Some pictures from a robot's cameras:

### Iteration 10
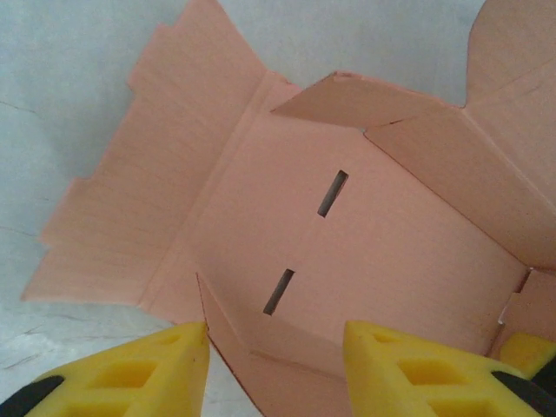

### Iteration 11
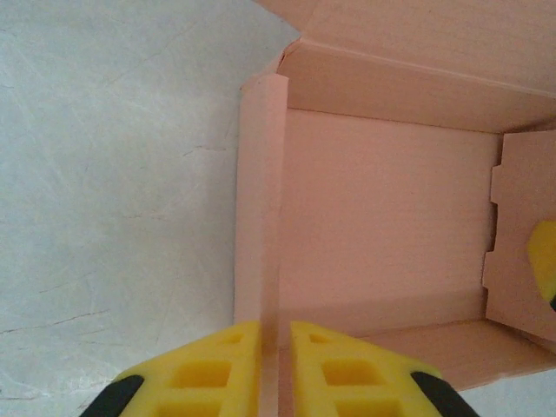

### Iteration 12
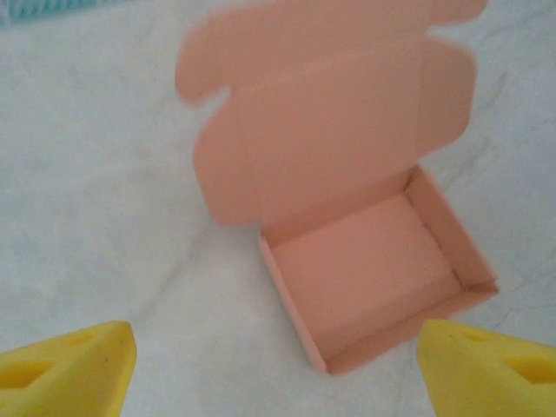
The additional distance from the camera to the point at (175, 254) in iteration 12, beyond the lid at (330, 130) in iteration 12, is 0.051 m.
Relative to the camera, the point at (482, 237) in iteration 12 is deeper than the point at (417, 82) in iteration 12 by 0.072 m.
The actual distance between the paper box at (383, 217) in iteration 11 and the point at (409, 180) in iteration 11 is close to 0.021 m.
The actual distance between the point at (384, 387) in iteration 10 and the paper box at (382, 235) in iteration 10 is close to 0.088 m.
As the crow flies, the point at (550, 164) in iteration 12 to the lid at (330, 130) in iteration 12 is 0.266 m.
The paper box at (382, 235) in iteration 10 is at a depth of 0.143 m.
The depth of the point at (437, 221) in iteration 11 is 0.161 m.
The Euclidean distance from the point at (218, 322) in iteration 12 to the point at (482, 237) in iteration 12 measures 0.245 m.
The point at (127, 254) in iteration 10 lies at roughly 0.114 m from the camera.
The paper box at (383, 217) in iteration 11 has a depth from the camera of 0.149 m.
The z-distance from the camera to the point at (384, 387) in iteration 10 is 0.061 m.
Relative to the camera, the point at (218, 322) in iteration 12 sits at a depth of 0.265 m.
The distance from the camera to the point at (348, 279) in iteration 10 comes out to 0.141 m.
